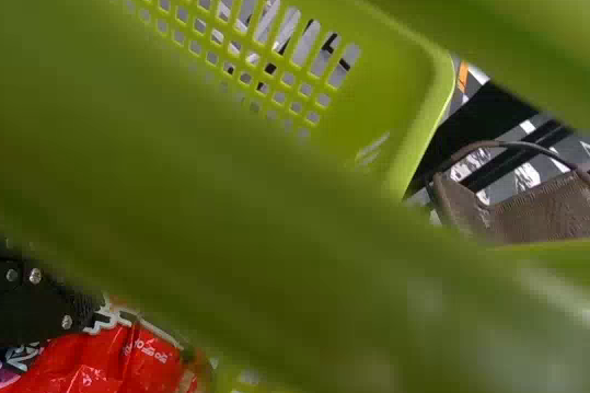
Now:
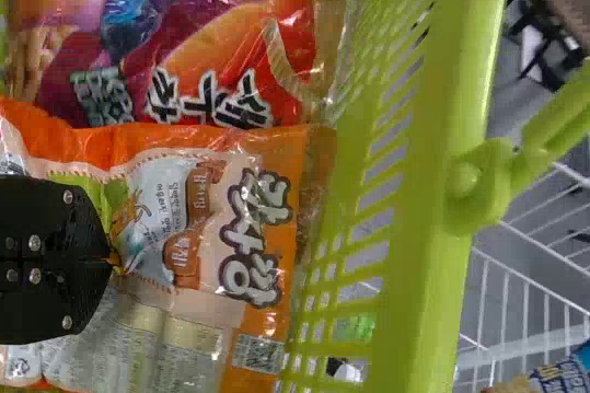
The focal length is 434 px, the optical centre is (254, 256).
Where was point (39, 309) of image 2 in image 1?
out of view
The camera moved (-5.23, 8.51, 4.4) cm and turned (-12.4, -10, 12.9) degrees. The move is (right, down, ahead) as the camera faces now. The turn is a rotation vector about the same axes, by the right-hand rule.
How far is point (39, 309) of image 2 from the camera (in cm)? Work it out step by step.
Match in image 1: out of view, so can't triangulate
Depth ≈ 13.3 cm
